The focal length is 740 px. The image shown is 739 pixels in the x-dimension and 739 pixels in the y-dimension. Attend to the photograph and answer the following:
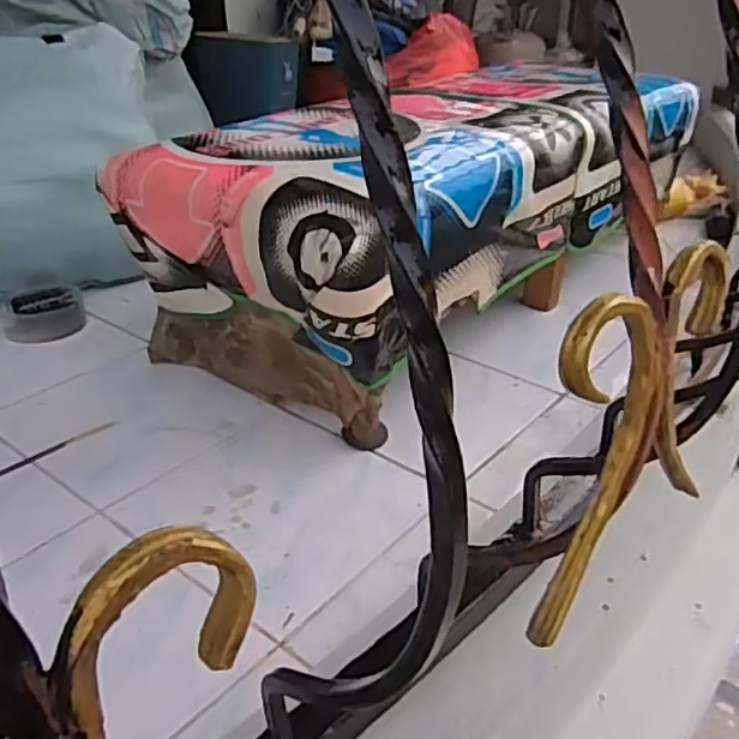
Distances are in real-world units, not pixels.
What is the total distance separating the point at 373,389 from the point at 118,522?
1.116 ft

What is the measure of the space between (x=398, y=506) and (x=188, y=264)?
1.409ft

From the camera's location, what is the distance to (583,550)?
12.95 inches

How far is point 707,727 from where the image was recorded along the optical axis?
1705 millimetres

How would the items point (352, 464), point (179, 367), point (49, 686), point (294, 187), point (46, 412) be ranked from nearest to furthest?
1. point (49, 686)
2. point (294, 187)
3. point (352, 464)
4. point (46, 412)
5. point (179, 367)

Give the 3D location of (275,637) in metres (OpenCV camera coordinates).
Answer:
(-0.091, 0.258, 0.712)

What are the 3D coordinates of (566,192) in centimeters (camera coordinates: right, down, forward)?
(32.5, -29.1, 121.7)

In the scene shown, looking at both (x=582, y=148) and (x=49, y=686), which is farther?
(x=582, y=148)

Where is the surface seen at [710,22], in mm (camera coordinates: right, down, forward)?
(931, -947, 2017)

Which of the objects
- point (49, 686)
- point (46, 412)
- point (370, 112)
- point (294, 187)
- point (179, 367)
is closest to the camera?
point (49, 686)

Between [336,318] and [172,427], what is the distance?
1.180 feet

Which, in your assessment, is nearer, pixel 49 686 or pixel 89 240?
pixel 49 686

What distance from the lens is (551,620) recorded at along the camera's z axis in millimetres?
325

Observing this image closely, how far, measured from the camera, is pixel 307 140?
3.324ft

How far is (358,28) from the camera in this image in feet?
0.665

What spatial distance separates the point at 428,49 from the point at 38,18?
106.5 centimetres

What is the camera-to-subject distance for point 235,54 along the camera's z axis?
209.9cm

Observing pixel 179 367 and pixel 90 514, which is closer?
pixel 90 514

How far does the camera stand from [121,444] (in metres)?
1.018

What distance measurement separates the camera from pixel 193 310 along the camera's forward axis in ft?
3.614

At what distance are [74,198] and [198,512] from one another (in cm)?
76.7

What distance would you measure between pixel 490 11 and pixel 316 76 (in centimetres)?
80.3

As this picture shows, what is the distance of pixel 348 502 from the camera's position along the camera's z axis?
2.912 feet
